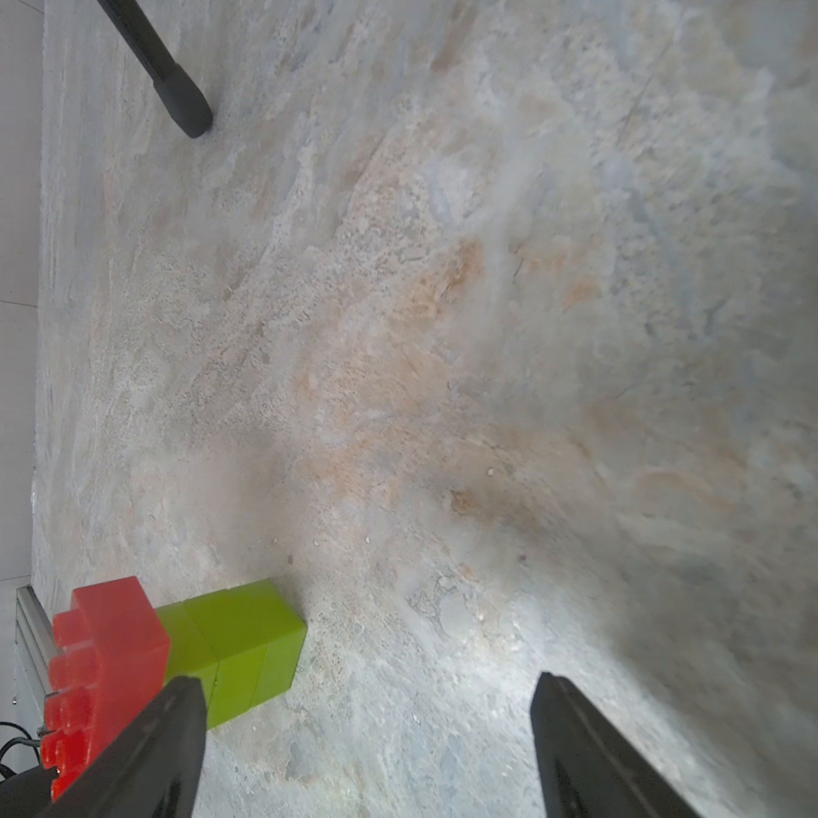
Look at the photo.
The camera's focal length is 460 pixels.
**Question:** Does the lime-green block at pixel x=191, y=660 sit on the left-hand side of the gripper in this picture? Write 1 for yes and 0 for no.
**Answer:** 1

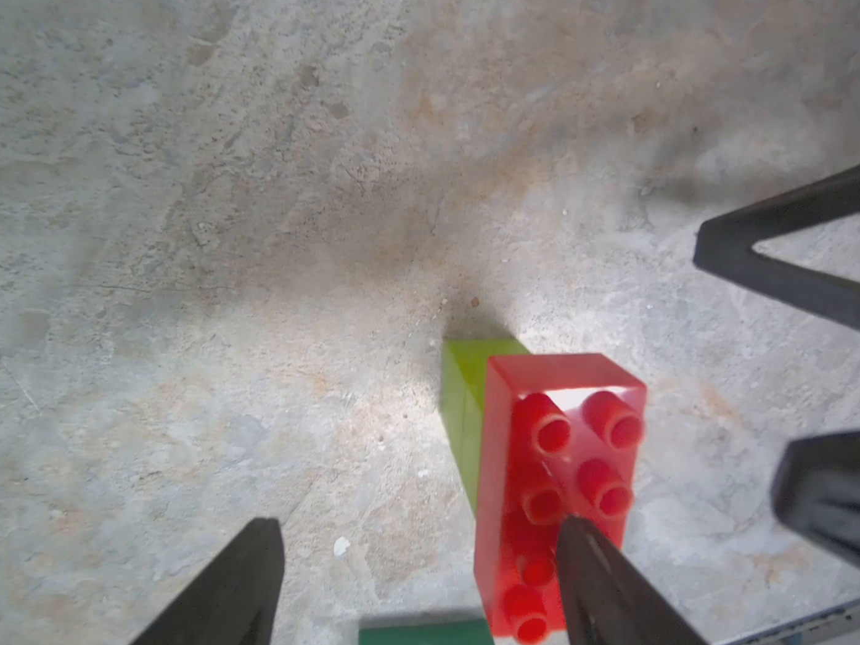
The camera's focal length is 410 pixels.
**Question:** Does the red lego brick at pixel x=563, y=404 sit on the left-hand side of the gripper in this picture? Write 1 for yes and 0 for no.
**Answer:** 0

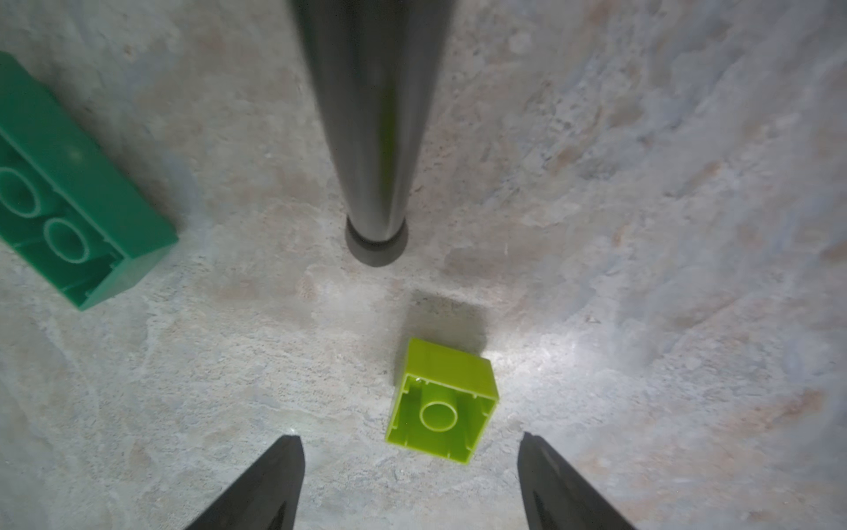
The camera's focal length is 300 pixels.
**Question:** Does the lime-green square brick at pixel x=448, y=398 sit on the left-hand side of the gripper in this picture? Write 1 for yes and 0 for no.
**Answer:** 0

